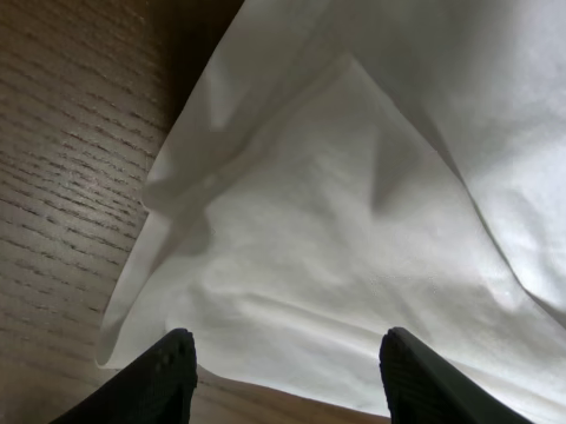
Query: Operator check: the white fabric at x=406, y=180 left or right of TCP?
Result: Right.
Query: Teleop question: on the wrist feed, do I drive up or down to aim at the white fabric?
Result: Up.
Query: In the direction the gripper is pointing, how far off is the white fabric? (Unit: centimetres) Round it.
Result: Roughly 6 cm.
